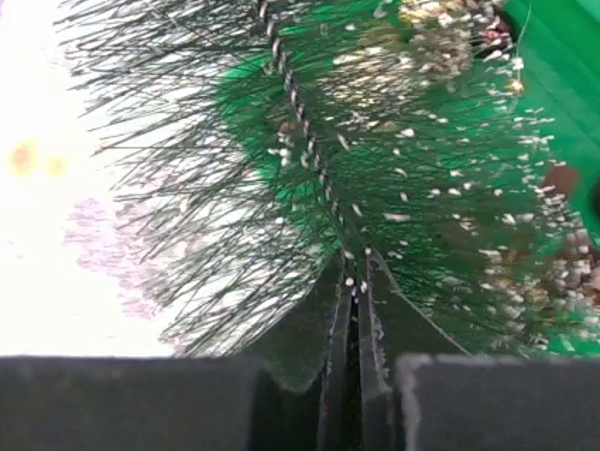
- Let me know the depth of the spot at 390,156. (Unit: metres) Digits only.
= 0.150
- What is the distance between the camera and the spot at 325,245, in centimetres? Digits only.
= 15.4
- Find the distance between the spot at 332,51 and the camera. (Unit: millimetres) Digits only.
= 149
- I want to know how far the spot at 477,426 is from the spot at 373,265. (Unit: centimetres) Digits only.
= 9.7
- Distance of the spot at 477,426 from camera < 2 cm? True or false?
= false
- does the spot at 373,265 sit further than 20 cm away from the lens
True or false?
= false
